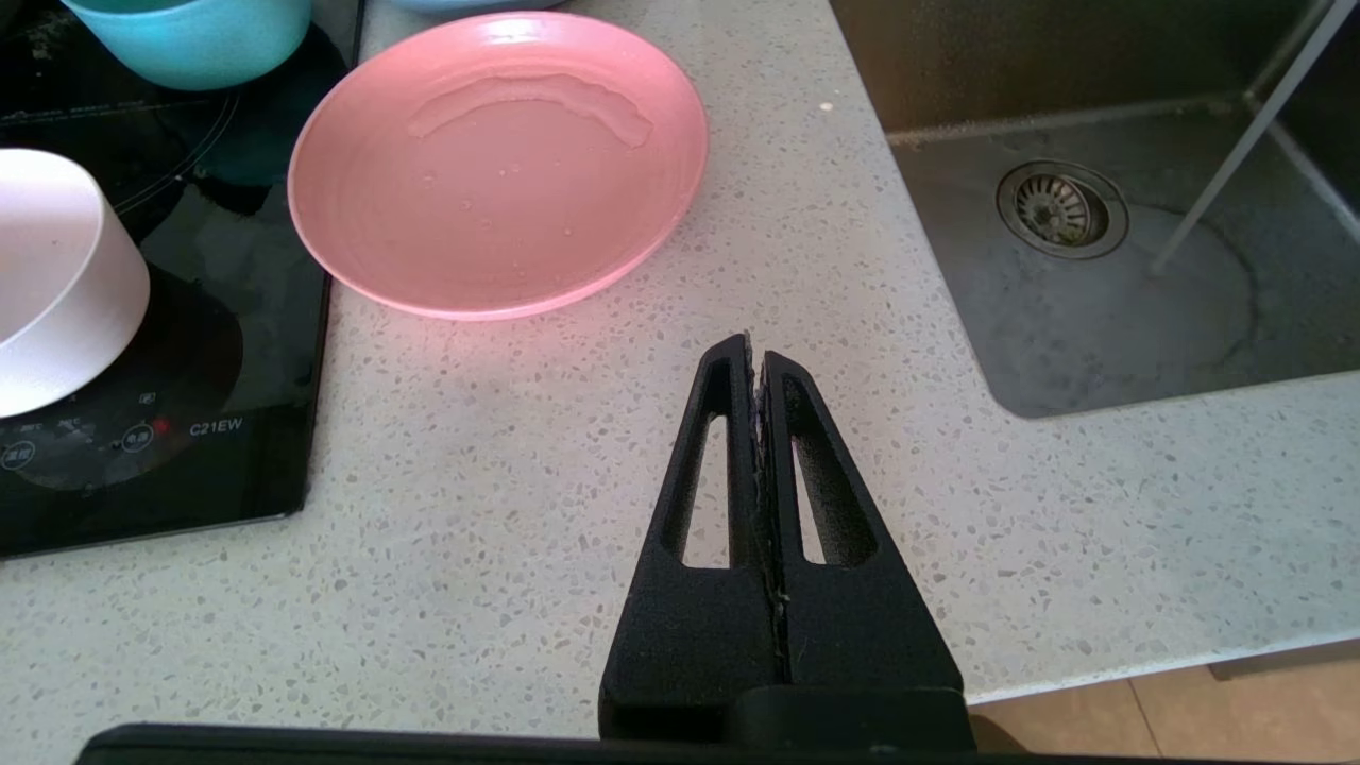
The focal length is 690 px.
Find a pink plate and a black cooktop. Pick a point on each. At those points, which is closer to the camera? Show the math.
Pink plate: at (503, 150), depth ≈ 37.1 cm
Black cooktop: at (167, 453), depth ≈ 29.0 cm
Comparison: 29.0 < 37.1
Closer: black cooktop
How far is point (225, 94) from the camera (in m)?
0.402
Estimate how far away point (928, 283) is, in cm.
31.7
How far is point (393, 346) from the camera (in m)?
0.313
